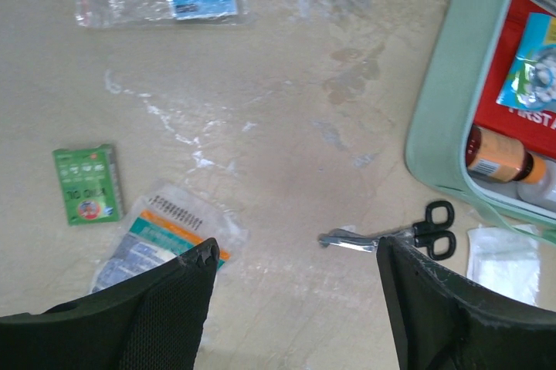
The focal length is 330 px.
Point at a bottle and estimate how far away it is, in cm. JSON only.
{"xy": [498, 157], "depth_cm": 28.9}
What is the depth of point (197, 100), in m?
0.271
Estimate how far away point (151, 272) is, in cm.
10.1
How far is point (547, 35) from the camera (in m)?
0.299
